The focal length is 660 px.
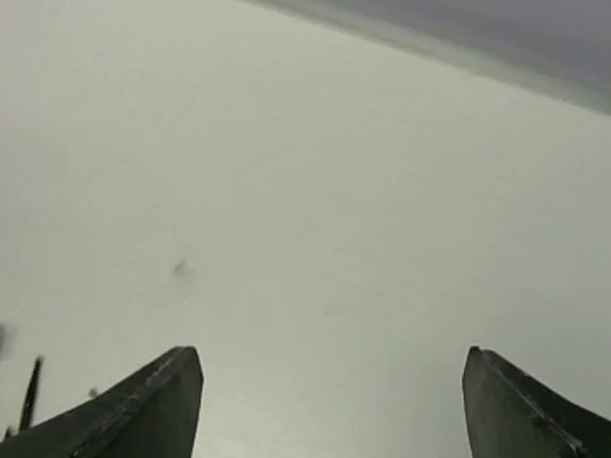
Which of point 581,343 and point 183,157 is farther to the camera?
point 183,157

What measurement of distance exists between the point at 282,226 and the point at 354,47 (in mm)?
184

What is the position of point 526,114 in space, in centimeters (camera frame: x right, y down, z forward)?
(17.4, -9.0, 51.9)

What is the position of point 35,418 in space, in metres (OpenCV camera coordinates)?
(-0.174, 0.123, 0.424)

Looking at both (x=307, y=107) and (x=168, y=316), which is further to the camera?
(x=307, y=107)

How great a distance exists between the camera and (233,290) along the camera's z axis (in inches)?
18.11

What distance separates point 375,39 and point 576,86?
0.562ft

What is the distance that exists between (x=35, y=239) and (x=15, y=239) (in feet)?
0.051

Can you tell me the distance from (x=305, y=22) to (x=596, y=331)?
13.94 inches

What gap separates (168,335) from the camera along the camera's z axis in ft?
1.467

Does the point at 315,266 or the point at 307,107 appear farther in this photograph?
the point at 307,107

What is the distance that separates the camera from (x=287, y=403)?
41.6cm

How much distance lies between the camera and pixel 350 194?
493mm

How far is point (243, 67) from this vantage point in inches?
22.26

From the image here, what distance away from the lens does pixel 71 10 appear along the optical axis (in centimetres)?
61.7

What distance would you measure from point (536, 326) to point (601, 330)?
1.69 inches

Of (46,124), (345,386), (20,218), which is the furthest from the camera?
(46,124)

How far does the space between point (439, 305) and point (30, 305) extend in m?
0.285

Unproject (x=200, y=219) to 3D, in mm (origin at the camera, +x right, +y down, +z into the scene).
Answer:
(-77, -6, 491)

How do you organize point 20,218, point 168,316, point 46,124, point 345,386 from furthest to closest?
point 46,124
point 20,218
point 168,316
point 345,386

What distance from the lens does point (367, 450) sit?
398 millimetres

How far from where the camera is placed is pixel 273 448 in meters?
0.403

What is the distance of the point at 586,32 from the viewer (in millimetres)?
502
